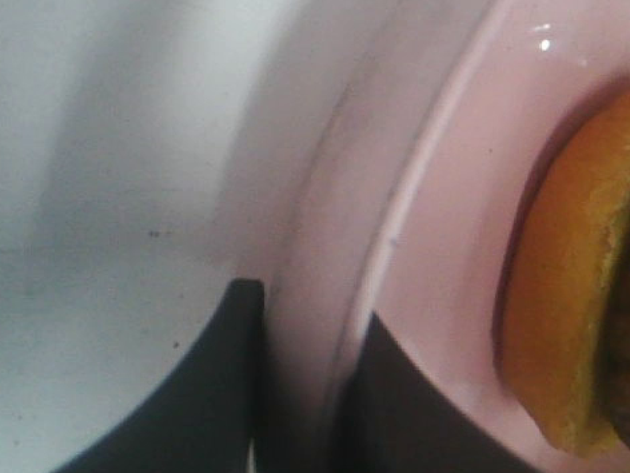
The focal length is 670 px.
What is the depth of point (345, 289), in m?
0.085
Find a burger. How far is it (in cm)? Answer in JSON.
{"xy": [607, 348], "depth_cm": 14.8}
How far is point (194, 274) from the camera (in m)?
0.135
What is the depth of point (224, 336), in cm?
9.6
